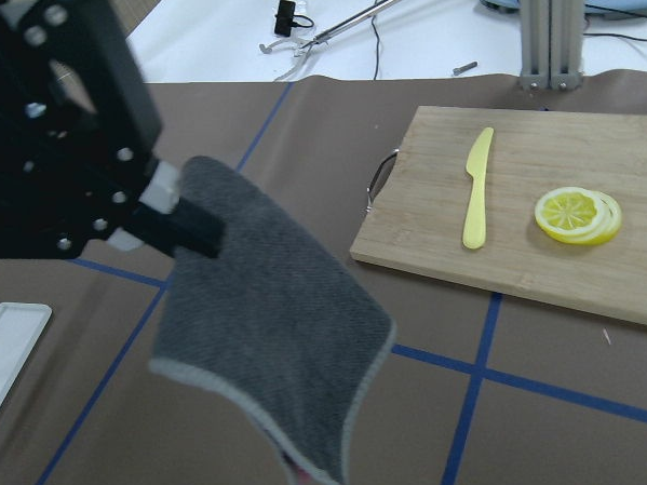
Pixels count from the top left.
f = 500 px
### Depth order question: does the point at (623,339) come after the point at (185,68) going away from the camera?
Nope.

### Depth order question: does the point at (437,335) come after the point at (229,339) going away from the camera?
Yep.

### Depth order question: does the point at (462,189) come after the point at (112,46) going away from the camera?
Yep.

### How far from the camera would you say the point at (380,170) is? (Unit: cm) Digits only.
63.5

